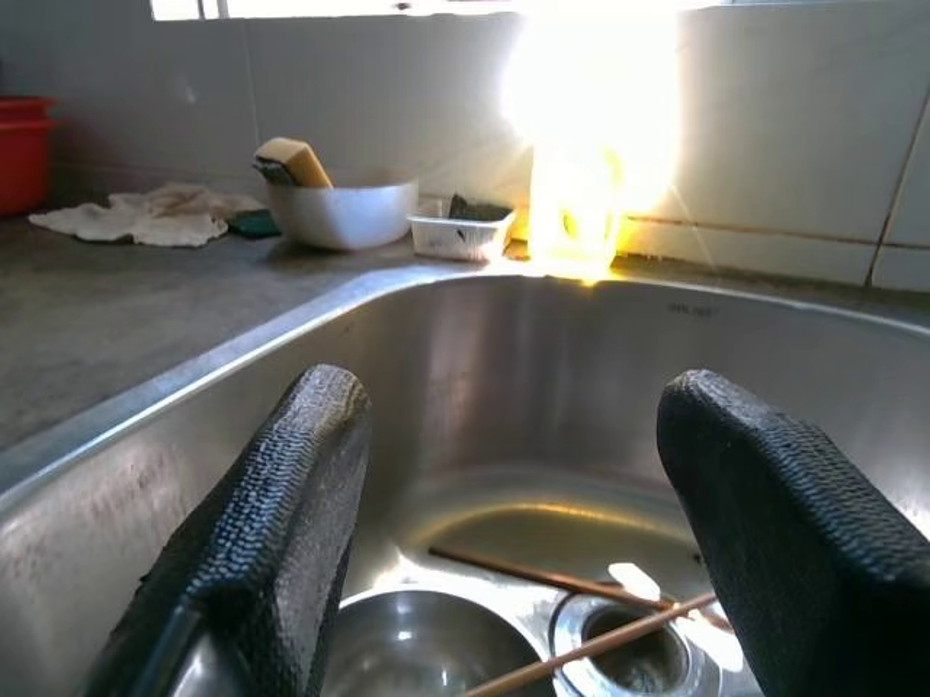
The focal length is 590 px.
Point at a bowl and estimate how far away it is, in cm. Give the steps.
Position in the image: (359, 214)
Edge pixels: (271, 210), (414, 210)
Apparent size = 414 − 271 = 143 px
Actual size ≈ 12.1 cm
Depth = focal length × actual size / apparent size = 590 × 12.1 / 143 = 49.9 cm
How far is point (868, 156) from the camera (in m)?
0.411
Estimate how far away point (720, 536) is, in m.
0.081
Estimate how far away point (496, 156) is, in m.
0.521
